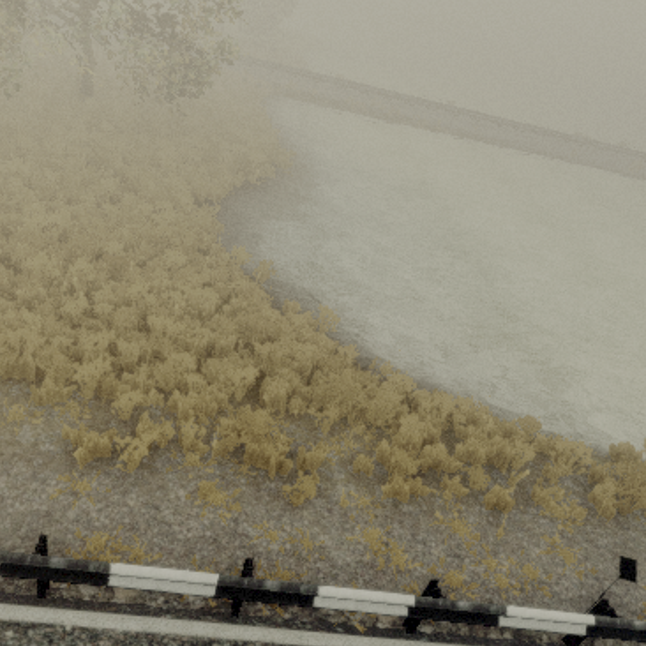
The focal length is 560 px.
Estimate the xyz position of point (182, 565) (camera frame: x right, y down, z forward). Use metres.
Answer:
(-1.63, 2.80, 6.30)

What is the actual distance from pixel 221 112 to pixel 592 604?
68.5ft

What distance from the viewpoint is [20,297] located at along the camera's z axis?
966cm

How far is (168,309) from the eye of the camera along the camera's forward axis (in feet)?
35.3

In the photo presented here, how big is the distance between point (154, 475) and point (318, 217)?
1169cm

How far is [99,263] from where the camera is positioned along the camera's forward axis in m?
11.1

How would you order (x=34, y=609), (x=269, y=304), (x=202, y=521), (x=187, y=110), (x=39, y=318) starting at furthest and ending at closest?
(x=187, y=110), (x=269, y=304), (x=39, y=318), (x=202, y=521), (x=34, y=609)

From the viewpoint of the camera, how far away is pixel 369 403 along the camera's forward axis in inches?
371

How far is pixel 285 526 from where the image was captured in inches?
282

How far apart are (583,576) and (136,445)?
6.35m

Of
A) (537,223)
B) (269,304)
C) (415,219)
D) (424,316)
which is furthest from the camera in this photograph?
(537,223)

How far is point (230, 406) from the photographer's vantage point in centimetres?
879

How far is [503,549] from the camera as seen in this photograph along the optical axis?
788 cm

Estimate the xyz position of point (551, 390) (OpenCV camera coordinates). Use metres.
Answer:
(4.90, 1.50, 12.70)

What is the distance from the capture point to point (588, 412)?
486 inches

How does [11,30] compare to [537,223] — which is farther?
[537,223]

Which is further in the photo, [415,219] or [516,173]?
[516,173]

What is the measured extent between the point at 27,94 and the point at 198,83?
6.27 meters

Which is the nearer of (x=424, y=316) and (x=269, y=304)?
(x=269, y=304)

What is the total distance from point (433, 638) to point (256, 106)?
956 inches

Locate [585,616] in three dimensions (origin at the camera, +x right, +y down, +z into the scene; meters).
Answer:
(2.73, 3.10, 6.08)
